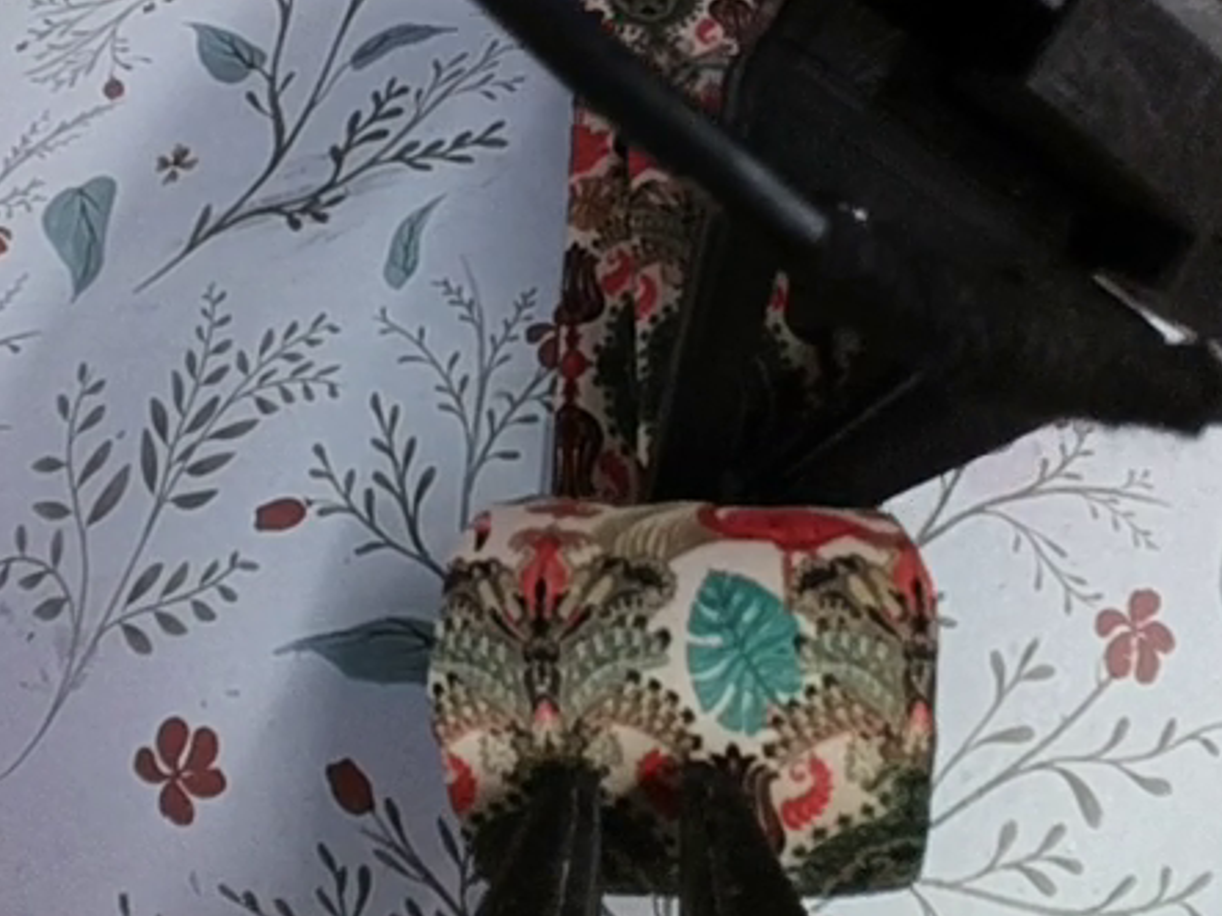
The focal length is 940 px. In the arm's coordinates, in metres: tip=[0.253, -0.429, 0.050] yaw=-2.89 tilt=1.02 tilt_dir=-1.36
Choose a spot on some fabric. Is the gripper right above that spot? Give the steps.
Fabric: at (649, 641)
Where the gripper would land: (622, 829)
Offset right in the picture ≈ 0.000 m
Offset up in the picture ≈ 0.016 m
Picture right, in the arm's axes = (cos(yaw), sin(yaw)) = (cos(-2.89), sin(-2.89)) = (-0.969, -0.249)
Picture up, in the arm's axes = (-sin(yaw), cos(yaw)) = (0.249, -0.969)
Move = offset right × picture right + offset up × picture up = 0.000 × (-0.969, -0.249) + 0.016 × (0.249, -0.969) = (0.004, -0.016) m
New position = tip + move = (0.253, -0.429) + (0.004, -0.016) = (0.257, -0.445) m
Length of the move = √(0.004² + (-0.016)²) = 0.016 m
Lined up (within 0.02 m)? 0.016 < 0.02, so yes
